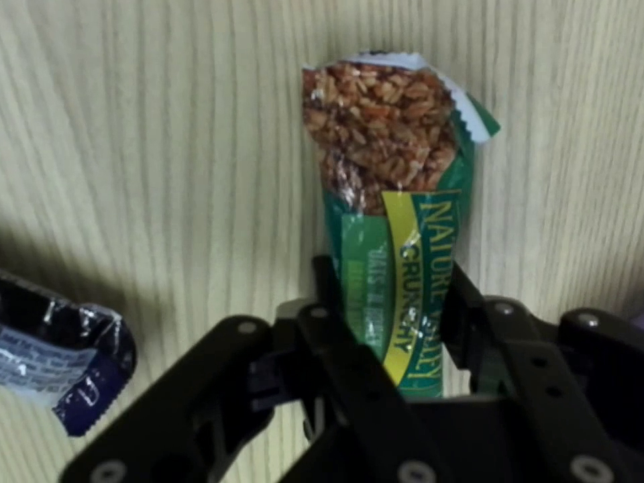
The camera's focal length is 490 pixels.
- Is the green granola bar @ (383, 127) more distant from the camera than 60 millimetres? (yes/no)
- yes
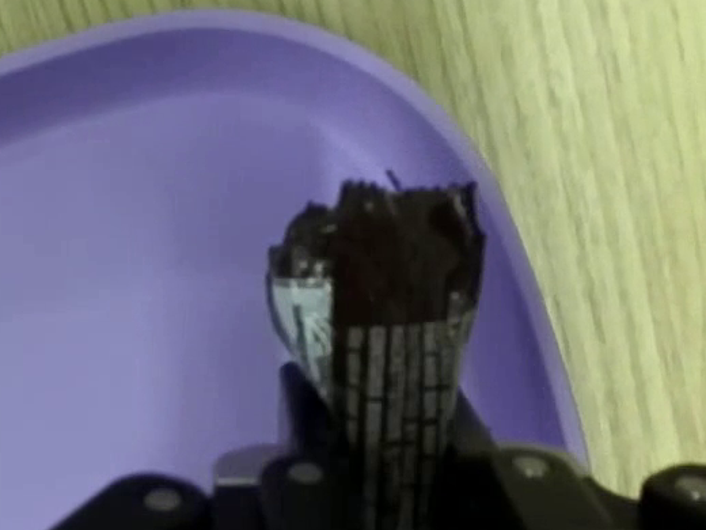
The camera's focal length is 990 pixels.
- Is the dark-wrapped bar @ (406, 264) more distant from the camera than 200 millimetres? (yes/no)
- no
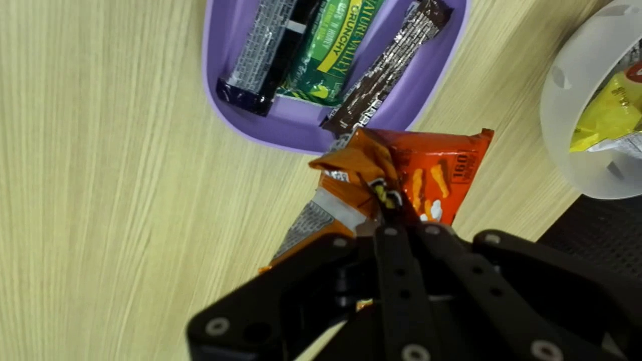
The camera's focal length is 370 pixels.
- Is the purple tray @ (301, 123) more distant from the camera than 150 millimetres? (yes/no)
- yes
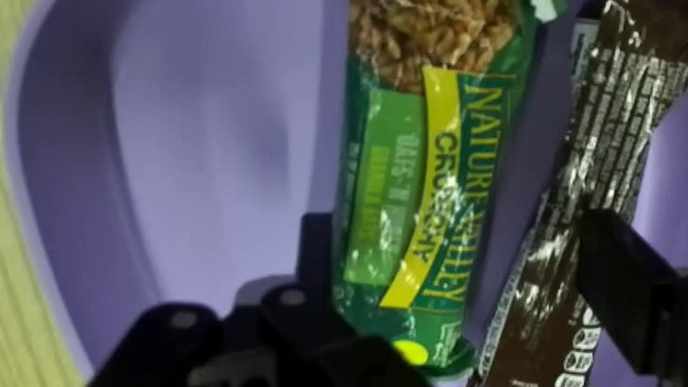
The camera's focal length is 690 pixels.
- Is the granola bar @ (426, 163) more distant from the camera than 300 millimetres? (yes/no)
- no
